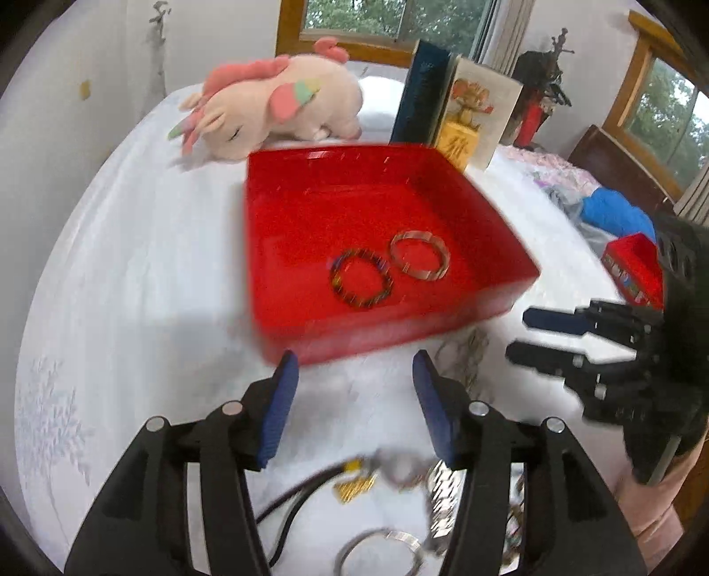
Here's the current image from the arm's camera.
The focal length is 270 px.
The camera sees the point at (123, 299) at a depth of 20.9 centimetres.
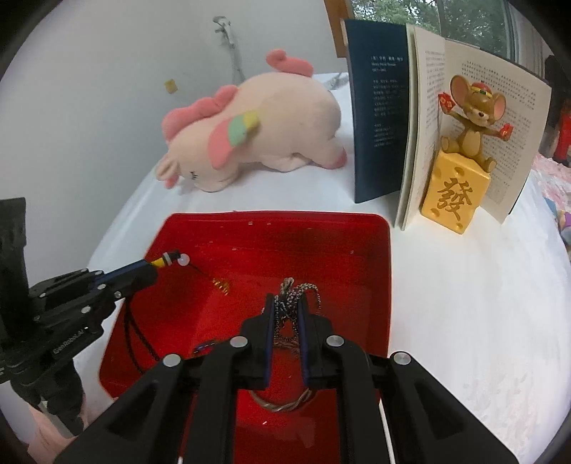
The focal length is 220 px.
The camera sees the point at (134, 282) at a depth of 13.1 centimetres.
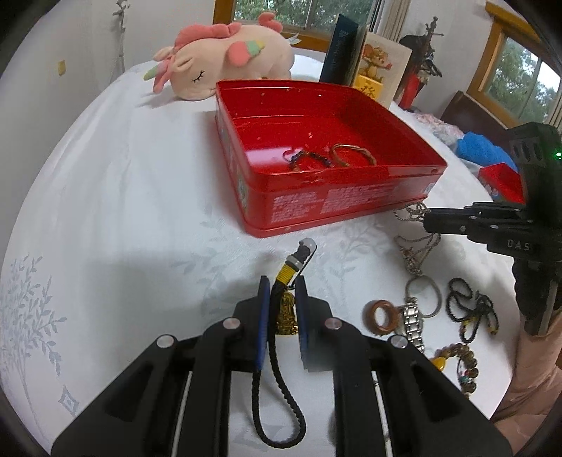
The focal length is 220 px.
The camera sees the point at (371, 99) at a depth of 29.1 centimetres.
